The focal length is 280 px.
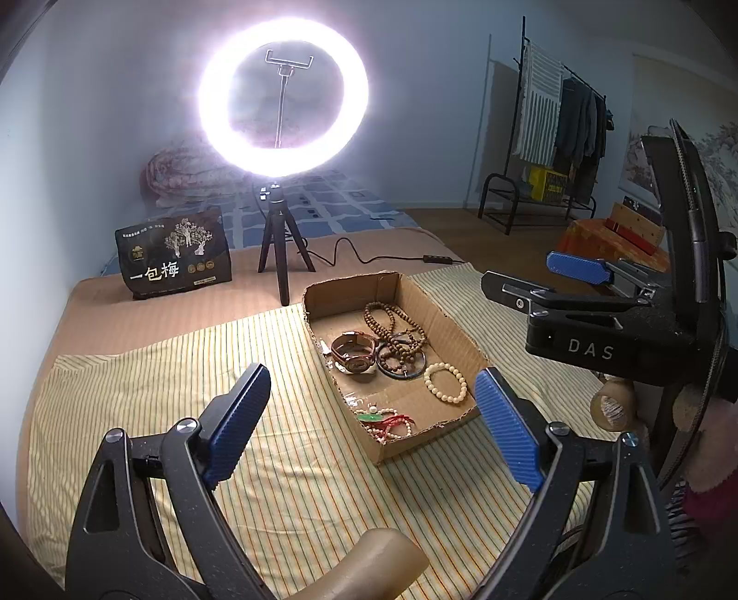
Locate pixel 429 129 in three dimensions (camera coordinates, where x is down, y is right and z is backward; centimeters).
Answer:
(-112.7, 41.7, -172.4)

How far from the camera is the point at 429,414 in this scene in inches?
12.05

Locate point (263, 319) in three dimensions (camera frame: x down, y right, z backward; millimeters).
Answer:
(45, -169, -428)

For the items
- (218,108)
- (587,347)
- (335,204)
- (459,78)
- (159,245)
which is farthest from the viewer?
(459,78)

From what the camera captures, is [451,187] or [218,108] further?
[451,187]

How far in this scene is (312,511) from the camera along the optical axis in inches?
8.13

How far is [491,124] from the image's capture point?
1.830 metres

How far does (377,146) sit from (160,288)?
1615 millimetres

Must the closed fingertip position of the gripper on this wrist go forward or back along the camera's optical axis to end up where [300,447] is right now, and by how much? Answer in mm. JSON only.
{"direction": "forward", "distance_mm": 134}

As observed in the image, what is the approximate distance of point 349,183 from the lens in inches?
51.58

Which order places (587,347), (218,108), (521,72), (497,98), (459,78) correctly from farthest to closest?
(497,98) → (459,78) → (521,72) → (218,108) → (587,347)

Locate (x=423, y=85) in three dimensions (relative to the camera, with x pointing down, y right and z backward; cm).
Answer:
(-138.1, 36.1, -151.7)

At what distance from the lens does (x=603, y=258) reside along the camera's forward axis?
3.845 ft

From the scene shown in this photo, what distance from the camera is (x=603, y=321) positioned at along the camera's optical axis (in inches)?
3.45

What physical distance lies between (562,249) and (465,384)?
5.082ft

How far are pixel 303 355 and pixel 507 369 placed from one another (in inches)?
11.72

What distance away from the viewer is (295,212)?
90.0 cm

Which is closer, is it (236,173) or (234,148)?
(234,148)

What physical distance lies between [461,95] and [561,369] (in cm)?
202.1

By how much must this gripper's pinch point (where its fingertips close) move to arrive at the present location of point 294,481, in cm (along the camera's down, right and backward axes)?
(15.5, -7.5, -10.1)

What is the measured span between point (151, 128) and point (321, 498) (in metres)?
1.528

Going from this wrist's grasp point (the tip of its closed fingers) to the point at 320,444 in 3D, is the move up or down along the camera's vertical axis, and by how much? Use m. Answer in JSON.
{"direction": "down", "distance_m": 0.129}

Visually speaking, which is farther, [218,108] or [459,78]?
[459,78]

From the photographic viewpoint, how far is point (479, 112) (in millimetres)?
1742

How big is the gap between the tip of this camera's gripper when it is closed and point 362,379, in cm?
23.1

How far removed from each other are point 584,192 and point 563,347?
268.5 cm

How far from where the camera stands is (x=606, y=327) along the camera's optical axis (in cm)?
8.3
